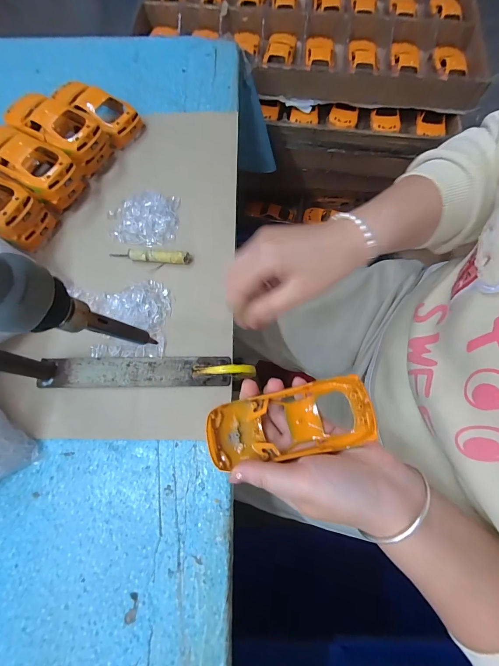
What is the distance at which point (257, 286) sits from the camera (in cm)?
25.7

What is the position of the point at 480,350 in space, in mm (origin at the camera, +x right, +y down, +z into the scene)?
(170, 13, 219)

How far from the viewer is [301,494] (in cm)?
20.1

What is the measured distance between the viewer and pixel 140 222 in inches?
13.41

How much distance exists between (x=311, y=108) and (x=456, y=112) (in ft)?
0.87

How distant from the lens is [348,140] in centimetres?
56.6

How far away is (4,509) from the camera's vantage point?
26.2 centimetres

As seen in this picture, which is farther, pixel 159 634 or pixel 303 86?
pixel 303 86

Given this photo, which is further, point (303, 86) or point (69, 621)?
point (303, 86)

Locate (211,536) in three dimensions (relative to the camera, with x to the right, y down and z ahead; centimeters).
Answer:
(-3.2, 17.1, 25.1)

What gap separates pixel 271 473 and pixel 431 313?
0.715 ft

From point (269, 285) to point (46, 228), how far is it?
273mm

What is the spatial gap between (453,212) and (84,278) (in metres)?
0.39

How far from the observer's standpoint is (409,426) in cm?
29.8

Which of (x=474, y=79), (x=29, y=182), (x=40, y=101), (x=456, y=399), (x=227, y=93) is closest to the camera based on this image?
(x=456, y=399)

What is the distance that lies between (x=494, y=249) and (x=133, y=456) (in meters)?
0.34

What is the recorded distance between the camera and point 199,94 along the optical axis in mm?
409

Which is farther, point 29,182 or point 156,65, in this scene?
point 156,65

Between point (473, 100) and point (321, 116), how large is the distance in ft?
0.88

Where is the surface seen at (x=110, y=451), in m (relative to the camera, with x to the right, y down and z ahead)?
(-0.128, 0.110, 0.275)

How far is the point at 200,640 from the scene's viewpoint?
22.9 cm

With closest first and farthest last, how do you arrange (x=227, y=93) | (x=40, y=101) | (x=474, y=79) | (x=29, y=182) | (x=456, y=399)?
(x=456, y=399) < (x=29, y=182) < (x=40, y=101) < (x=227, y=93) < (x=474, y=79)

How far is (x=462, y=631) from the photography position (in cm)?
20.9
